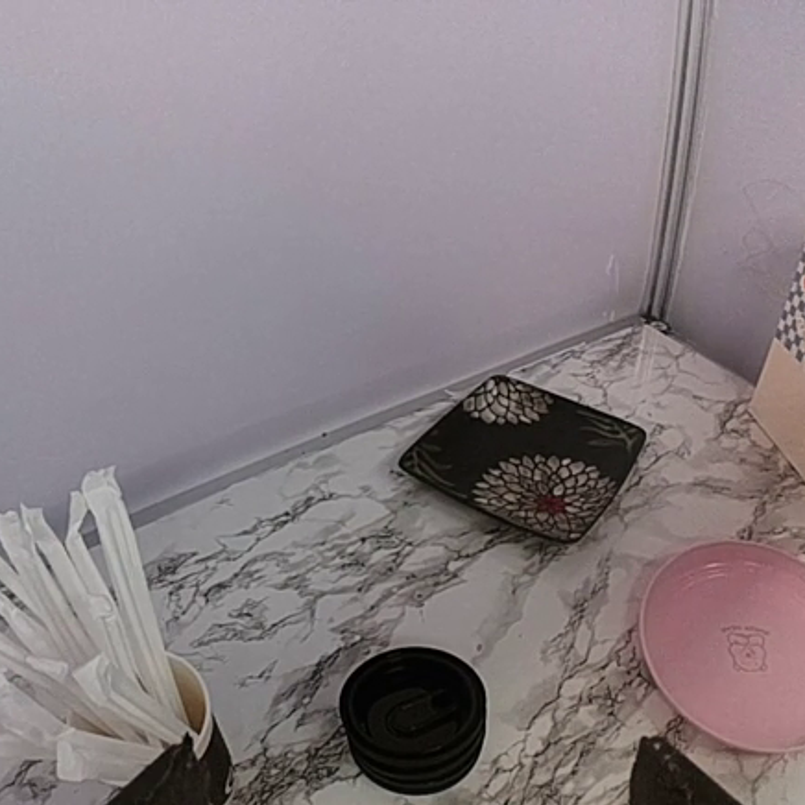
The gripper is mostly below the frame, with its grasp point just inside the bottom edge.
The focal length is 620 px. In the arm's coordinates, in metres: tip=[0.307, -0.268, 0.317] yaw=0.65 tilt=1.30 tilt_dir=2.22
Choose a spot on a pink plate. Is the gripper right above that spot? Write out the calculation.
Pink plate: at (746, 636)
Where the gripper would land: below the image
Error right in the image: about 0.264 m
Error up in the image: about 0.206 m
Image right, in the arm's axes = (cos(yaw), sin(yaw)) = (cos(0.65), sin(0.65)) = (0.796, 0.605)
Image up, in the arm's axes = (-sin(yaw), cos(yaw)) = (-0.605, 0.796)
Move = error right * image right + error up * image up = 0.264 * (0.796, 0.605) + 0.206 * (-0.605, 0.796) = (0.086, 0.324) m
New position = tip + move = (0.307, -0.268) + (0.086, 0.324) = (0.393, 0.056) m
Length of the move = sqrt(0.086^2 + 0.324^2) = 0.335 m
Lined up (within 0.02 m)? 0.335 >= 0.02, so no
